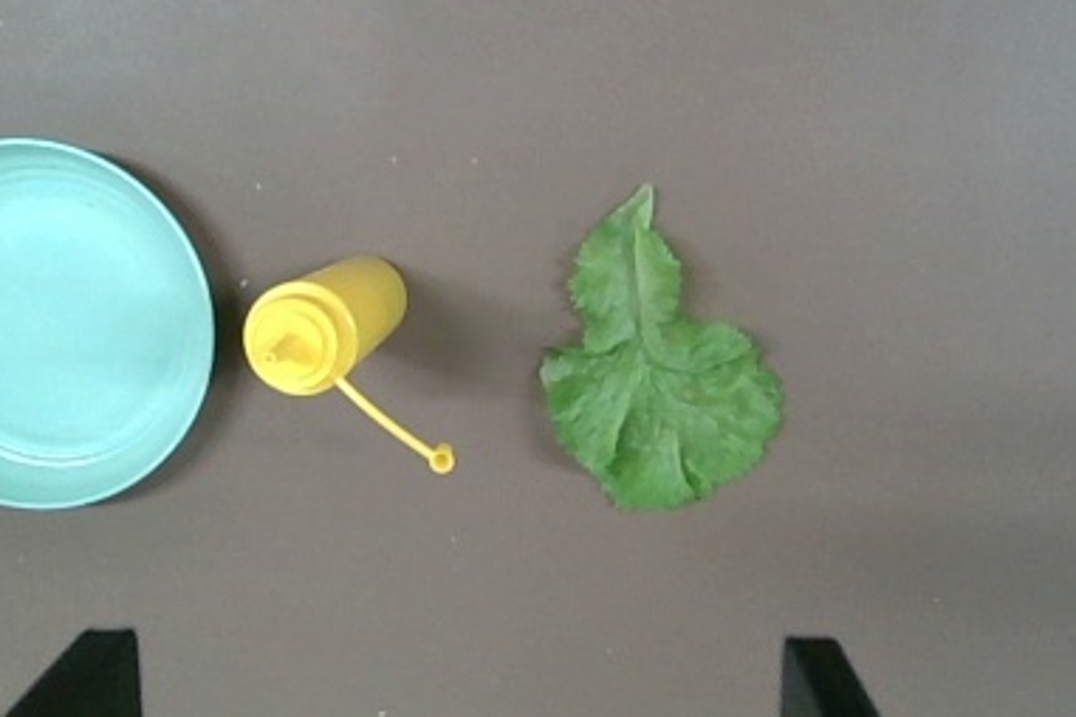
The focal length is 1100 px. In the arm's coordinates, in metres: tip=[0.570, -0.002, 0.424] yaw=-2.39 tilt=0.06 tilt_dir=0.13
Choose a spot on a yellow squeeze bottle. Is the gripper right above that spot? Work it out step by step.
Yellow squeeze bottle: pixel (320, 323)
Where the gripper would land: (552, 309)
Offset right in the picture ≈ -0.089 m
Offset up in the picture ≈ 0.013 m
Picture right, in the arm's axes = (cos(yaw), sin(yaw)) = (cos(-2.39), sin(-2.39)) = (-0.731, -0.683)
Picture up, in the arm's axes = (-sin(yaw), cos(yaw)) = (0.683, -0.731)
Move = offset right × picture right + offset up × picture up = -0.089 × (-0.731, -0.683) + 0.013 × (0.683, -0.731) = (0.074, 0.051) m
Goal = tip + move = (0.570, -0.002) + (0.074, 0.051) = (0.644, 0.049) m
Length of the move = √(0.074² + 0.051²) = 0.090 m
Lined up (within 0.02 m)? 0.090 ≥ 0.02, so no
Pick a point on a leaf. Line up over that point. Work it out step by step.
Leaf: pixel (665, 402)
Where the gripper would land: (552, 309)
Offset right in the picture ≈ 0.059 m
Offset up in the picture ≈ -0.048 m
Picture right, in the arm's axes = (cos(yaw), sin(yaw)) = (cos(-2.39), sin(-2.39)) = (-0.731, -0.683)
Picture up, in the arm's axes = (-sin(yaw), cos(yaw)) = (0.683, -0.731)
Move = offset right × picture right + offset up × picture up = 0.059 × (-0.731, -0.683) + (-0.048) × (0.683, -0.731) = (-0.076, -0.005) m
Goal = tip + move = (0.570, -0.002) + (-0.076, -0.005) = (0.494, -0.007) m
Length of the move = √((-0.076)² + (-0.005)²) = 0.076 m
Lined up before moving (within 0.02 m)? 0.076 ≥ 0.02, so no
